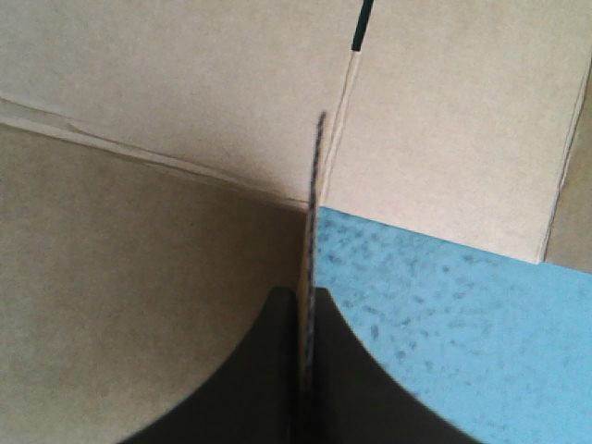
What's the depth of pixel (121, 42) in this frame (cm)? Tell me briefly.
Answer: I'd say 15.5 cm.
Hey, which is nearer the camera, pixel (187, 419) or pixel (497, 430)? Tell me briefly.
Answer: Closer: pixel (187, 419)
camera to pixel (402, 159) distance pls
Report lengths in cm. Tell me briefly.
Answer: It's roughly 18.9 cm from the lens.
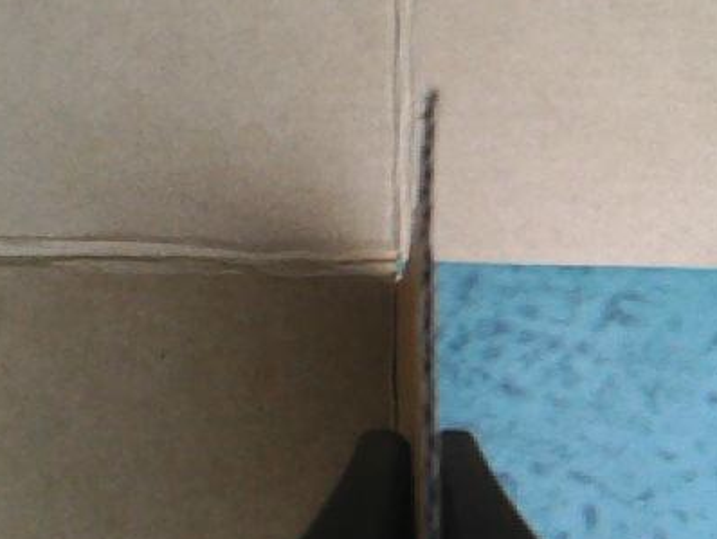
What's the depth of pixel (454, 265) in this frame (cm)? Tell me briefly.
Answer: I'd say 19.8 cm.
camera to pixel (292, 462) distance pls
Report lengths in cm. Tell me briefly.
Answer: It's roughly 18.5 cm from the lens.
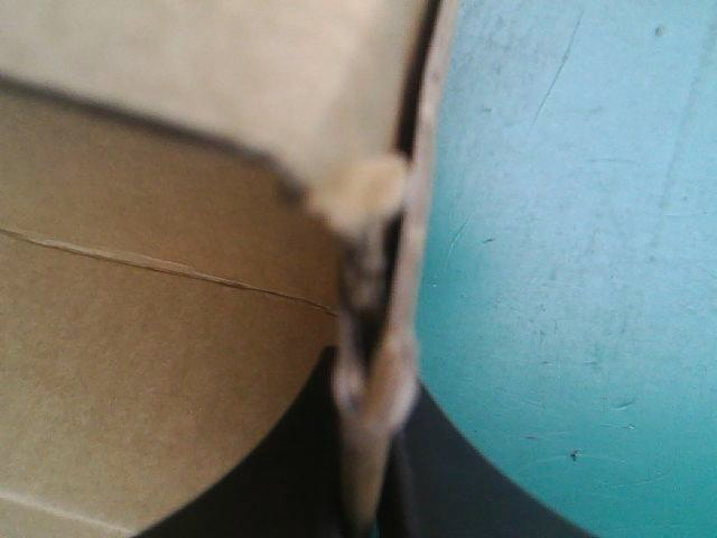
What's the depth of pixel (549, 31) in this frame (cm)? Tell me briefly.
Answer: I'd say 22.8 cm.
camera to pixel (616, 98) distance pls
Report lengths in cm. Tell me briefly.
Answer: It's roughly 22.8 cm from the lens.
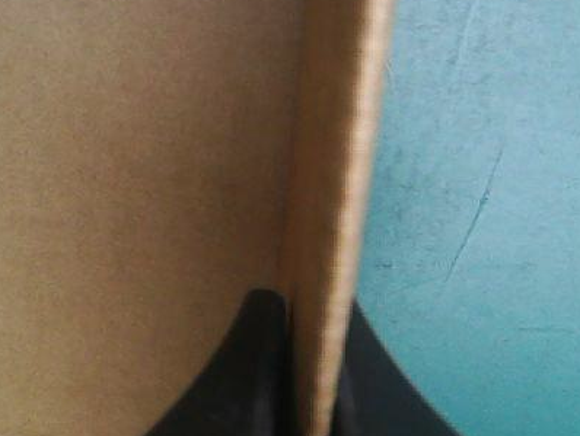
What's the depth of pixel (9, 391) in this frame (cm)? Tell me briefly.
Answer: I'd say 21.0 cm.
camera to pixel (93, 359) distance pls
Report lengths in cm. Tell me briefly.
Answer: It's roughly 20.6 cm from the lens.
